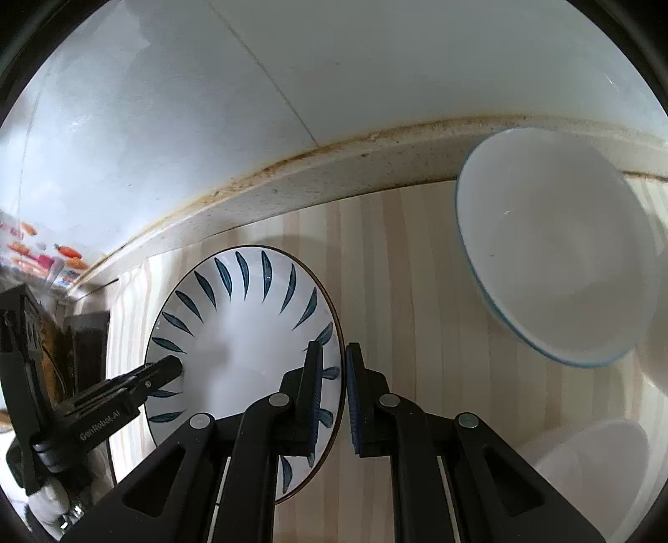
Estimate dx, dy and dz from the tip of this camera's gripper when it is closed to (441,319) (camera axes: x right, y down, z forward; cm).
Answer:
(6.5, -1.5, 1.8)

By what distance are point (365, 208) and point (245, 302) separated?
11.4cm

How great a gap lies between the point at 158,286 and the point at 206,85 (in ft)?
0.82

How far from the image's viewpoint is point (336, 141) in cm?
16.0

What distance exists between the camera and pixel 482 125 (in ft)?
0.42

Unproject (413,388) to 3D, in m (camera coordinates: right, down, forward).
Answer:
(0.049, 0.063, 0.141)

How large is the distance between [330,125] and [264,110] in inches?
1.75

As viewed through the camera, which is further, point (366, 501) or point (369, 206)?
point (369, 206)

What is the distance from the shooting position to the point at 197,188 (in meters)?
0.19

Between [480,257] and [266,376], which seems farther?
[266,376]

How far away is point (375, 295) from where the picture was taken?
167mm

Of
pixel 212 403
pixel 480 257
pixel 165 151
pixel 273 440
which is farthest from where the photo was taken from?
pixel 212 403

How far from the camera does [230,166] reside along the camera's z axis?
0.17 metres

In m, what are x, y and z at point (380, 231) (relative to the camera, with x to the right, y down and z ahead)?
(0.034, -0.038, 0.180)

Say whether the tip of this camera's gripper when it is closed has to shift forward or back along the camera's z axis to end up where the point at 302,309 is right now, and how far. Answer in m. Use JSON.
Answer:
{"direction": "forward", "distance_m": 0.027}

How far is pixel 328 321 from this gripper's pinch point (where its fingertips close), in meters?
0.02

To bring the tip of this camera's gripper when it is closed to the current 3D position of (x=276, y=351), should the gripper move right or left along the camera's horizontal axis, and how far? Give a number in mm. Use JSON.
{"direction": "left", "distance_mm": 38}

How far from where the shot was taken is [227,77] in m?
0.10

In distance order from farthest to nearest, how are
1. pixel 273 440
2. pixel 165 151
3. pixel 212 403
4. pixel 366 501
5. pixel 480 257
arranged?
pixel 212 403 → pixel 165 151 → pixel 366 501 → pixel 480 257 → pixel 273 440

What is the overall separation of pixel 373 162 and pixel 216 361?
18.8 cm

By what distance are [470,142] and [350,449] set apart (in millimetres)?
218

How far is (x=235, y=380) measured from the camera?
17.1 centimetres

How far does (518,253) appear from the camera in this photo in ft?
0.45

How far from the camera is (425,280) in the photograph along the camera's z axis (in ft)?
0.52

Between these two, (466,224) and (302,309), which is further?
(302,309)

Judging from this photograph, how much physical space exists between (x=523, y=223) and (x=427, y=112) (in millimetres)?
99

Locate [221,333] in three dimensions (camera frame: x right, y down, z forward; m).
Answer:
(-0.087, 0.038, 0.185)
